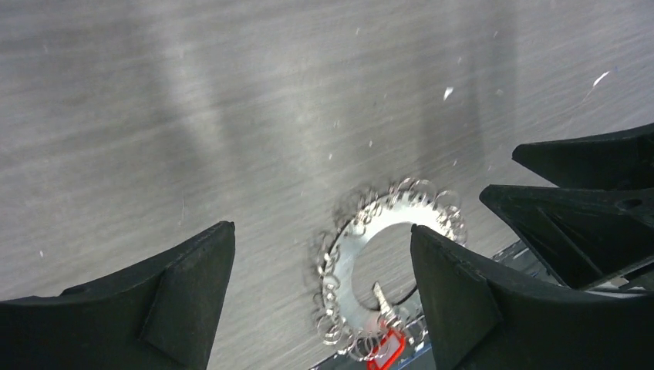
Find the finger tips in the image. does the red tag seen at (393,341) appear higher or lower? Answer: lower
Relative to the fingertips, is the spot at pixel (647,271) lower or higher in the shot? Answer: lower
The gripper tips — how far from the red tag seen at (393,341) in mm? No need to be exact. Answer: 219
